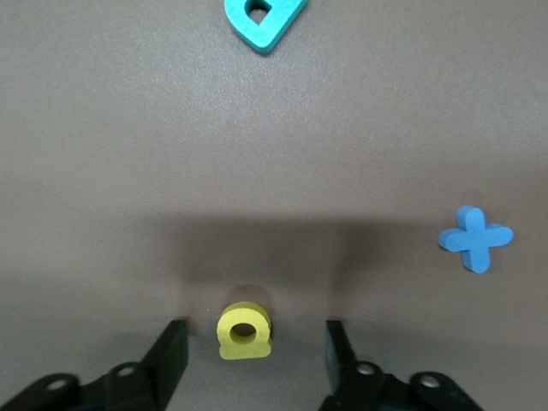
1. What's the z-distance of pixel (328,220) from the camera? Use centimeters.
14.9 centimeters
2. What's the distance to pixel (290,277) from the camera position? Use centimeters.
15.3 centimeters
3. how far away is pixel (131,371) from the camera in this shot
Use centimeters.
11.0 centimeters
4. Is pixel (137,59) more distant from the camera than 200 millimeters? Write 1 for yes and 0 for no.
0
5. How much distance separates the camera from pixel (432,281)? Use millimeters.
154 millimeters
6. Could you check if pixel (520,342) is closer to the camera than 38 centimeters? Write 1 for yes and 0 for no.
1
